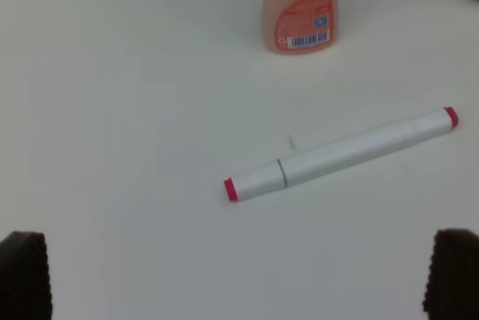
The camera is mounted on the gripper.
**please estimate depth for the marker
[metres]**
0.383 m

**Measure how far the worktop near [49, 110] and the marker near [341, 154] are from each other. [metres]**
0.211 m

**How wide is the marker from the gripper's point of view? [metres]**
0.017 m

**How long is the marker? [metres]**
0.156 m

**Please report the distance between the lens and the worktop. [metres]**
0.439 m

